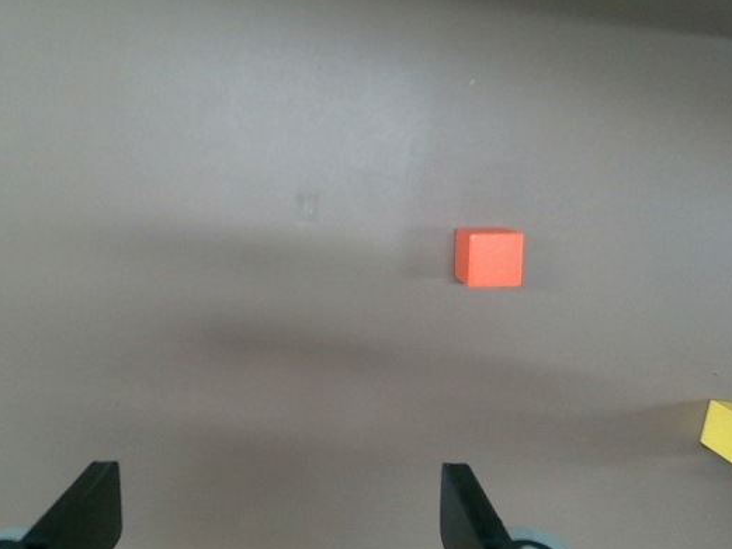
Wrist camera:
The red block at (488, 250): lateral and vertical shift needed to align the TCP, in cm? 16.7 cm right; 5.1 cm up
Going 20 cm along the direction the fingers point: short of the red block at (488, 250) still? (Y/N) Y
